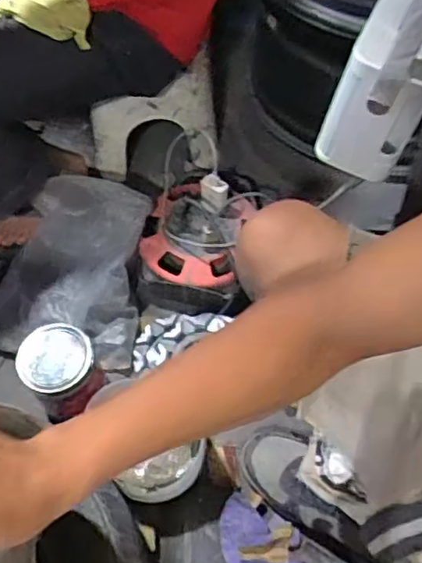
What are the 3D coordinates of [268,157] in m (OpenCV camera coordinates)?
(0.109, -0.236, 1.139)

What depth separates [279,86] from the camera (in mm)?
1074

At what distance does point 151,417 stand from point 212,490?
1.429ft

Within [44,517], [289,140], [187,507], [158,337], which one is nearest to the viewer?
[44,517]

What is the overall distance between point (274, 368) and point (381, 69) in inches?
13.91

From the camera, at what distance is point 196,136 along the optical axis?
1.065 metres

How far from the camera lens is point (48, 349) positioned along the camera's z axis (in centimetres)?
81.7

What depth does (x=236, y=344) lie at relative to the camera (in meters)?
0.441

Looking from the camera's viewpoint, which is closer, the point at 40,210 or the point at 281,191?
the point at 40,210

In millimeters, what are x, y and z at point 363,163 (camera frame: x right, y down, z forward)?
(182, -141, 721)

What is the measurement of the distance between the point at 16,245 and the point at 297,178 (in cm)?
53.1

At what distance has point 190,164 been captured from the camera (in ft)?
3.628

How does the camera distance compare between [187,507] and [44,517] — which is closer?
[44,517]

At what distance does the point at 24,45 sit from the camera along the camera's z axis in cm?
75.9

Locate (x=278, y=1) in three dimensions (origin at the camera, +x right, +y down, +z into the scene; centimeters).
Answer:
(10.8, -45.0, 96.1)

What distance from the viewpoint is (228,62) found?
1332 millimetres

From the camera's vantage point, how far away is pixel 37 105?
0.871 metres

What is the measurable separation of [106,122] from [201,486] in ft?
1.996

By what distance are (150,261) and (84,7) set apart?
1.253 ft

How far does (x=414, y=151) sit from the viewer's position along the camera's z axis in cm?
79.0

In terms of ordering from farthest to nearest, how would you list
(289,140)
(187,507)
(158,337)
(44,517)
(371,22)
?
(289,140)
(158,337)
(187,507)
(371,22)
(44,517)

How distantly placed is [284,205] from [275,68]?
1.736ft

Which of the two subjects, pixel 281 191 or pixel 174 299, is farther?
pixel 281 191
